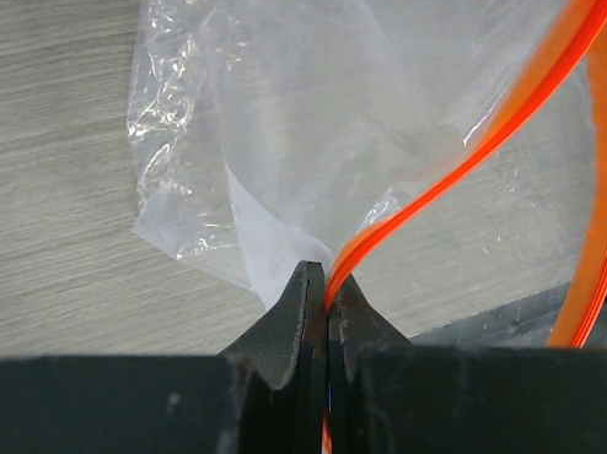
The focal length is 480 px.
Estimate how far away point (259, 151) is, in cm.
32.4
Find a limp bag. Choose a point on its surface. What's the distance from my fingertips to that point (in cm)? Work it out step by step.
Where the fingertips would meet: pixel (324, 273), depth: about 14.9 cm
Limp bag: pixel (325, 64), depth: about 31.7 cm
Forward = object depth - fingertip depth = 31.7 - 14.9 = 16.8 cm
Right of the fingertips: about -0.3 cm
Down from the fingertips: about -11.6 cm
Distance = sqrt(forward^2 + right^2 + down^2) = sqrt(16.8^2 + (-0.3)^2 + (-11.6)^2) = 20.4 cm
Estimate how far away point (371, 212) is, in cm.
36.3
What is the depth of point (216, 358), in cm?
3.4
